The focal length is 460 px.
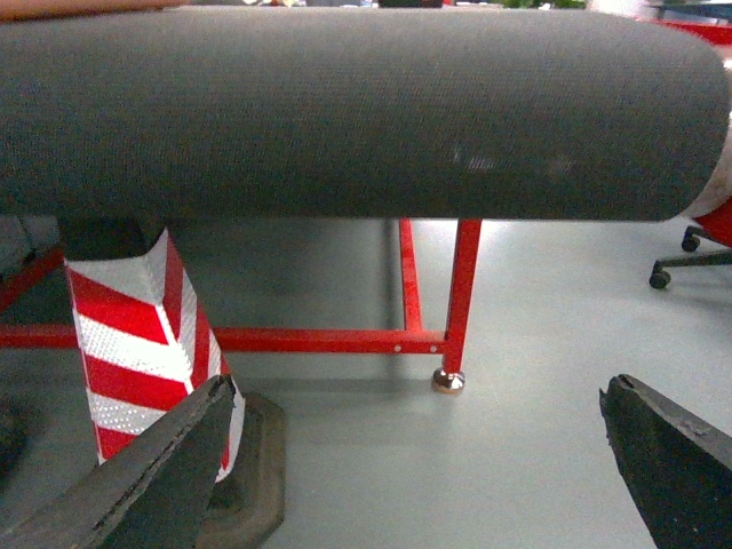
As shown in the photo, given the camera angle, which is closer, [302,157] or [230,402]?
[230,402]

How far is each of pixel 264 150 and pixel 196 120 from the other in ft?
0.118

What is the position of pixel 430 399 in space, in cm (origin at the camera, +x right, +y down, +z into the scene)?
(12.9, 26.2, 104.3)

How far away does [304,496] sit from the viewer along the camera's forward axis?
2.802 feet

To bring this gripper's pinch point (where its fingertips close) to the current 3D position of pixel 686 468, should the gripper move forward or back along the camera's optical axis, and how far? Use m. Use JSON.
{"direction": "back", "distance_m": 0.025}

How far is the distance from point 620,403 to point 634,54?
192mm

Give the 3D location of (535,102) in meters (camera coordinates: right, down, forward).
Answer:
(0.074, -0.084, 0.207)

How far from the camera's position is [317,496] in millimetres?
854

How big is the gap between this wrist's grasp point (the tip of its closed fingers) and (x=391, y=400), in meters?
0.969

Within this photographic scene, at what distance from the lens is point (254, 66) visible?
210 millimetres

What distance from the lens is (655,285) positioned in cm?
145.2

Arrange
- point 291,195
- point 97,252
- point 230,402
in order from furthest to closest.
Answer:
point 97,252
point 291,195
point 230,402

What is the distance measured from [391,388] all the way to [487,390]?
8.82 inches

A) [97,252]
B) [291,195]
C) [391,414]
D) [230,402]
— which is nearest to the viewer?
[230,402]

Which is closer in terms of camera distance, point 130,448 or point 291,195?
point 130,448

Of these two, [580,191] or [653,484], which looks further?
[580,191]

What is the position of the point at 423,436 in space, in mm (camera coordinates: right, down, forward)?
(105, 320, 967)

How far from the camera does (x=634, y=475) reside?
0.296ft

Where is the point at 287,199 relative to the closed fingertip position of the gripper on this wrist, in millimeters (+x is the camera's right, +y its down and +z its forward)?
(-48, -62, 105)

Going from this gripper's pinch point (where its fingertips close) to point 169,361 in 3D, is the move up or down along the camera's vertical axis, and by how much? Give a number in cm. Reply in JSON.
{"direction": "down", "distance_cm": 9.0}

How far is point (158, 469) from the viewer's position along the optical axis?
0.075 m

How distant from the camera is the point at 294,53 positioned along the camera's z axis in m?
0.210

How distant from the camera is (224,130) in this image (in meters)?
0.212

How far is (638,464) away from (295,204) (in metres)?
0.164

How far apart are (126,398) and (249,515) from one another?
0.302 metres

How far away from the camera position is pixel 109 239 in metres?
0.584

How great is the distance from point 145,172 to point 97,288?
47.6 cm
